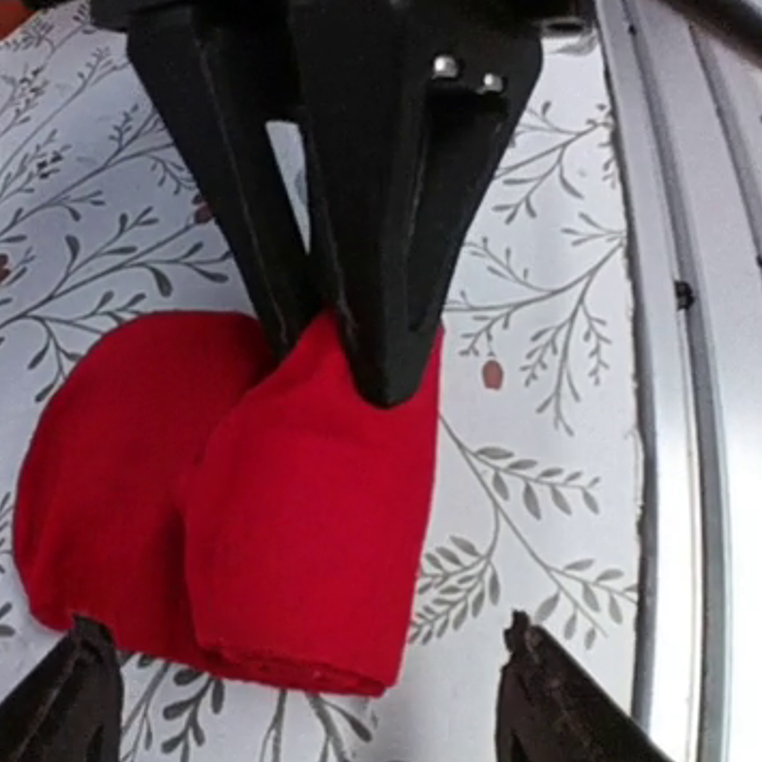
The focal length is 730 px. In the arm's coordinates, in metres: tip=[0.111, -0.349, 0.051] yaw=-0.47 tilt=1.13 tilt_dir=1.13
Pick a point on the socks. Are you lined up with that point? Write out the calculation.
Socks: pixel (250, 520)
Where the gripper would land if lowered vertically: (314, 682)
Gap right in the picture ≈ -0.010 m
Gap up in the picture ≈ 0.026 m
Picture right, in the arm's axes = (cos(yaw), sin(yaw)) = (cos(-0.47), sin(-0.47)) = (0.892, -0.453)
Picture up, in the arm's axes = (-sin(yaw), cos(yaw)) = (0.453, 0.892)
Move = gap right × picture right + gap up × picture up = -0.010 × (0.892, -0.453) + 0.026 × (0.453, 0.892) = (0.003, 0.028) m
Target = tip + move = (0.111, -0.349) + (0.003, 0.028) = (0.114, -0.321) m
Length of the move = √(0.003² + 0.028²) = 0.028 m
Lined up (within 0.02 m)? 0.028 ≥ 0.02, so no
